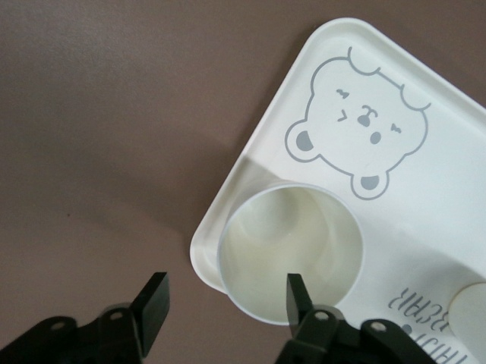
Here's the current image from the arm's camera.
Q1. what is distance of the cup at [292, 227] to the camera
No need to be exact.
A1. 231 mm

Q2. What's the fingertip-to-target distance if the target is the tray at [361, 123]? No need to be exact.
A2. 159 mm

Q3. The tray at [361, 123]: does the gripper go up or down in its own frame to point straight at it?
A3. up

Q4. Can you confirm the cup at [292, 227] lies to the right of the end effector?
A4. yep

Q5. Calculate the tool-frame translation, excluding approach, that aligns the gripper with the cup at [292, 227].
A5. 47 mm to the right / 23 mm up

